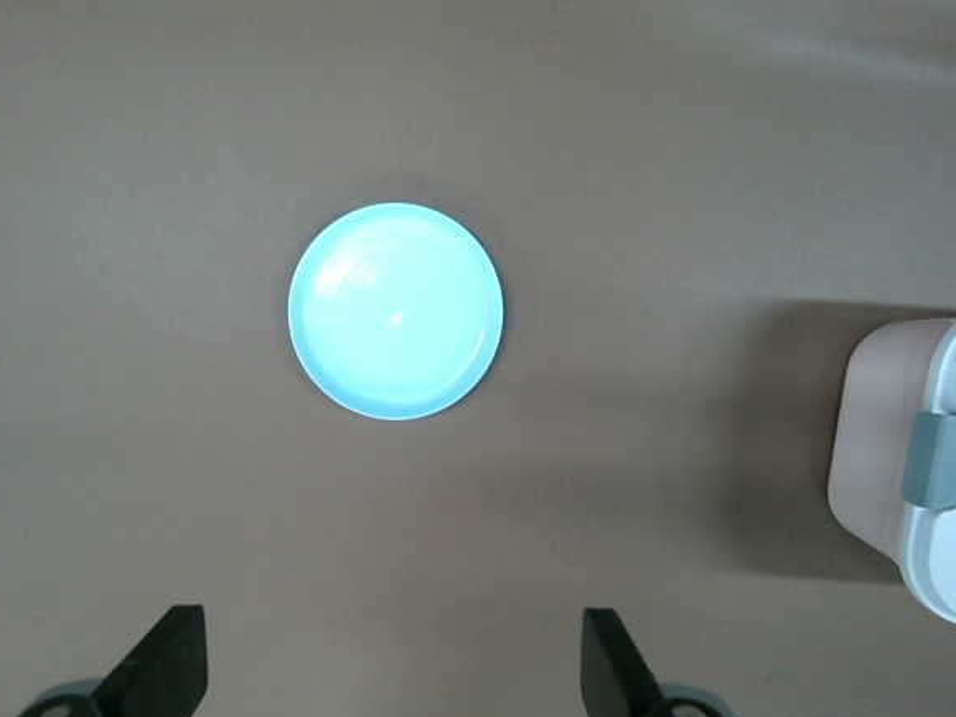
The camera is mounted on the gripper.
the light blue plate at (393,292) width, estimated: 18.5 centimeters.
